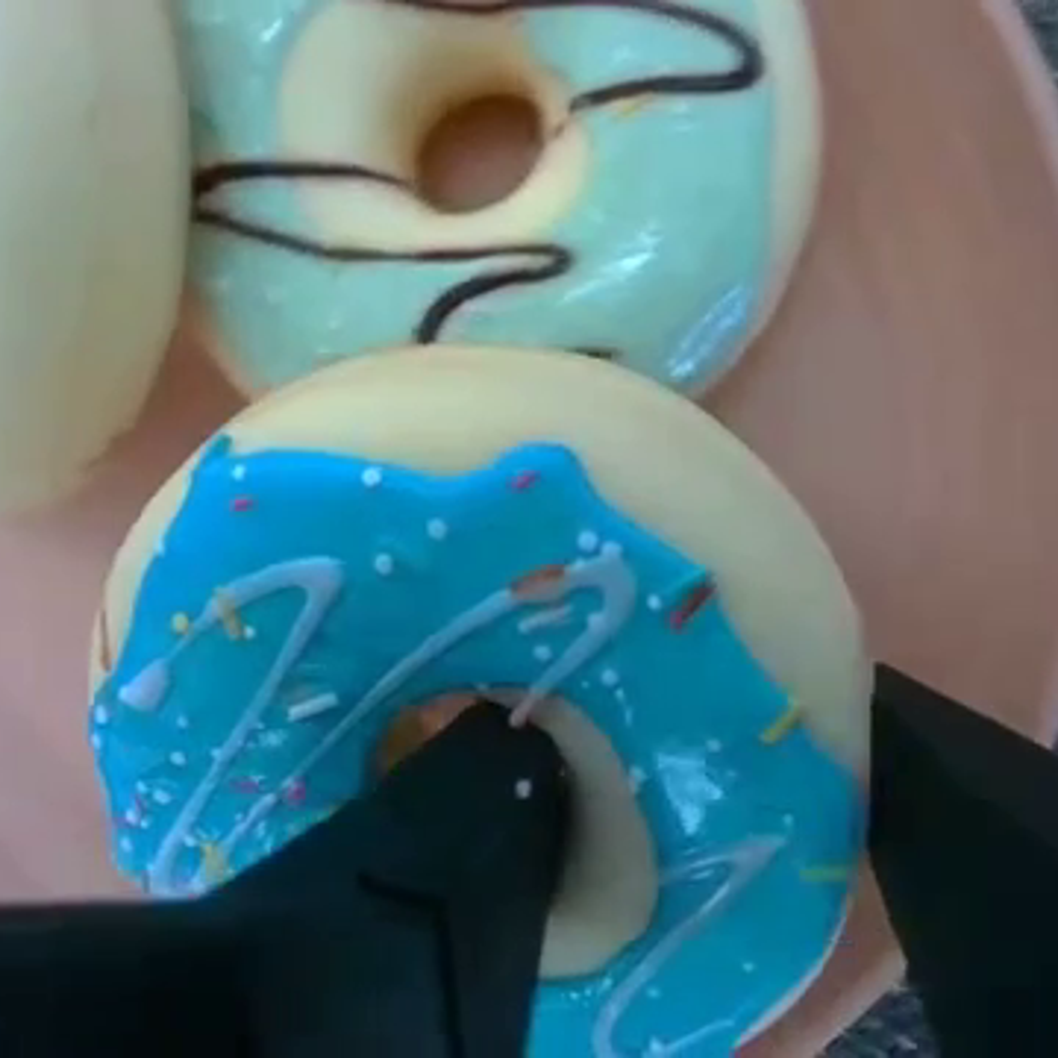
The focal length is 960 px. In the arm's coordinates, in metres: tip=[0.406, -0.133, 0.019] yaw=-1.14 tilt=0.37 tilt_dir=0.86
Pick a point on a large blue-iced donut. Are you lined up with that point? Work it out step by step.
Large blue-iced donut: pixel (480, 692)
Going straight down, the gripper lands at: (707, 697)
Error right in the picture ~ -0.019 m
Error up in the picture ~ 0.005 m
Picture right, in the arm's axes = (cos(yaw), sin(yaw)) = (cos(-1.14), sin(-1.14)) = (0.418, -0.909)
Picture up, in the arm's axes = (-sin(yaw), cos(yaw)) = (0.909, 0.418)
Move = error right * picture right + error up * picture up = -0.019 * (0.418, -0.909) + 0.005 * (0.909, 0.418) = (-0.003, 0.019) m
Goal = tip + move = (0.406, -0.133) + (-0.003, 0.019) = (0.403, -0.114) m
Length of the move = sqrt((-0.003)**2 + 0.019**2) = 0.019 m
Lined up (within 0.02 m)? 0.019 < 0.02, so yes
